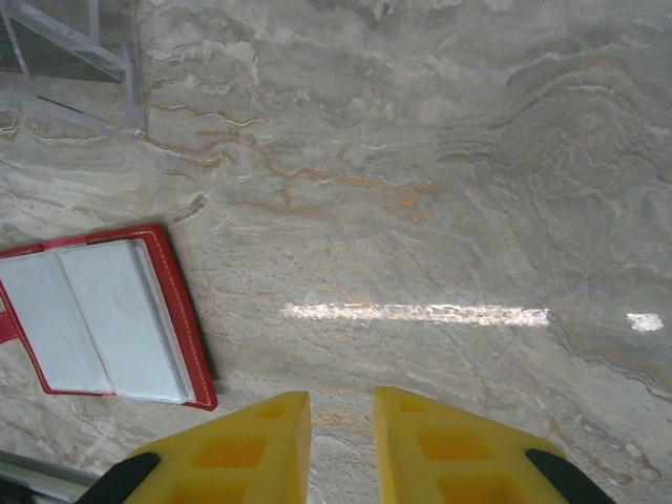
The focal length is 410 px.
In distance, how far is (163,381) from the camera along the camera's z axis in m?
0.23

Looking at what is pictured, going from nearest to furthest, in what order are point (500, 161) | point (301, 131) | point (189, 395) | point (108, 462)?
point (500, 161)
point (301, 131)
point (189, 395)
point (108, 462)

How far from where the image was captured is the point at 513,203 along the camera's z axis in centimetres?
13.7

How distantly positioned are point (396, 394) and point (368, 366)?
100 millimetres

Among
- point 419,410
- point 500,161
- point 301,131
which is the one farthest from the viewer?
point 301,131

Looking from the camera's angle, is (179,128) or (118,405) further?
(118,405)

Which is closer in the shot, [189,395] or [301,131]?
[301,131]

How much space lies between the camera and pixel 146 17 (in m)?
0.17

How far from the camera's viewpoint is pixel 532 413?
0.524 ft

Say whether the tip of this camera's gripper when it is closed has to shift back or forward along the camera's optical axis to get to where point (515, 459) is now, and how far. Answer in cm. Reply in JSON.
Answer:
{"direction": "back", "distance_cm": 3.3}

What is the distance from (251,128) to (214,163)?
2.5 cm

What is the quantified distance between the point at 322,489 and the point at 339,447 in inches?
1.40

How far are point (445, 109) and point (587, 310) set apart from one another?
84 mm

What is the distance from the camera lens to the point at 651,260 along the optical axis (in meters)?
0.13

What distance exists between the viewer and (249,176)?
17.3 centimetres

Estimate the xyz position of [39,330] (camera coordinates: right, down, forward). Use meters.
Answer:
(-0.192, 0.050, 0.261)

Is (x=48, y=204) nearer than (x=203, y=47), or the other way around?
(x=203, y=47)

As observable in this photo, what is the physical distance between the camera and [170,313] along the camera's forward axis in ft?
0.69

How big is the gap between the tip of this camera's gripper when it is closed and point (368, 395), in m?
0.10

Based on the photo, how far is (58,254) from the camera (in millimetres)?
229

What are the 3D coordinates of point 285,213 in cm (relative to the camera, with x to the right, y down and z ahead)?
(-2.2, -1.6, 17.2)

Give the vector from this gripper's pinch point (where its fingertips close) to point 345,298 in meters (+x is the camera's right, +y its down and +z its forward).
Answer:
(0.003, -0.016, 0.081)

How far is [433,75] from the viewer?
0.13 m

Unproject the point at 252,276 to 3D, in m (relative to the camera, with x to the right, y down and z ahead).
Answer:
(-0.039, 0.011, 0.190)

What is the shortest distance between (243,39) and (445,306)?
0.419 ft

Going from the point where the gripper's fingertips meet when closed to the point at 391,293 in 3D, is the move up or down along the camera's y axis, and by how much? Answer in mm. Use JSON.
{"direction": "up", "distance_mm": 19}

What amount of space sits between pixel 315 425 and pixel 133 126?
16.9 cm
